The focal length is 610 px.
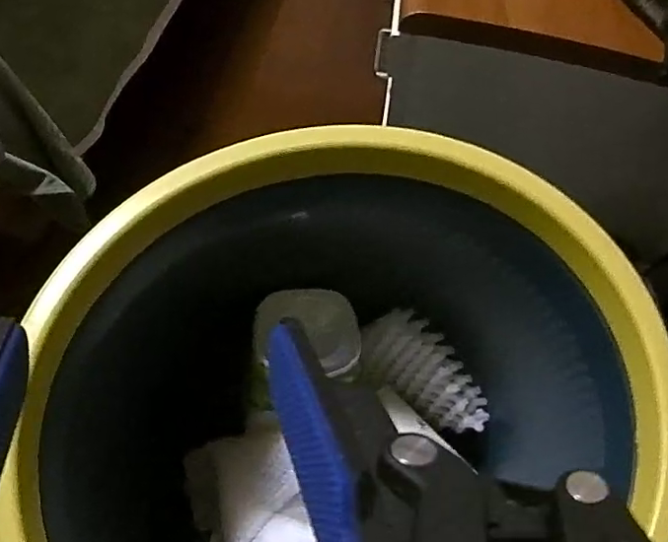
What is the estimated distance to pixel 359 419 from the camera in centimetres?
9.5

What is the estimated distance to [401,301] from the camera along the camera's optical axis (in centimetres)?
29.9

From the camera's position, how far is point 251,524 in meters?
0.299

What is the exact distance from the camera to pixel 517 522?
79mm

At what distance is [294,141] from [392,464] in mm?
169

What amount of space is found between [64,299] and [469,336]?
0.626 feet

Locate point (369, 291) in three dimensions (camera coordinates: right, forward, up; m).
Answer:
(0.018, 0.295, -0.010)

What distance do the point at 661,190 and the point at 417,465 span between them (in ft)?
1.969

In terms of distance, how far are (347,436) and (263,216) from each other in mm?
167

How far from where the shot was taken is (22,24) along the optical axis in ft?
2.013

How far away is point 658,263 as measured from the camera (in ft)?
2.050

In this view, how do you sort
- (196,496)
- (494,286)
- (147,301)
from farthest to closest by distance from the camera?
1. (196,496)
2. (494,286)
3. (147,301)

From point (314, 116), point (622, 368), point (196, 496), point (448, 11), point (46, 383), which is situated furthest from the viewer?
point (314, 116)

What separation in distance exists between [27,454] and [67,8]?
71.1 centimetres

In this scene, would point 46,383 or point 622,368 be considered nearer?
point 46,383

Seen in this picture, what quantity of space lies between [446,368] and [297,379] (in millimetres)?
213

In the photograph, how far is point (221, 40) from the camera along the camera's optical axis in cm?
131.0

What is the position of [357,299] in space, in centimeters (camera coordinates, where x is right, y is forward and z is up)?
(1.2, 30.1, -1.4)

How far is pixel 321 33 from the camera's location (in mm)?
1346

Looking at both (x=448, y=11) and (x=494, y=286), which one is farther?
(x=448, y=11)

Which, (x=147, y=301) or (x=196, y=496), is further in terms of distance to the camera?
(x=196, y=496)

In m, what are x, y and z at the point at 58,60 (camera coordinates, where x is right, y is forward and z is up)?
(-0.353, 0.697, 0.276)

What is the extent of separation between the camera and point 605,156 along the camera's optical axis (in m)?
0.548
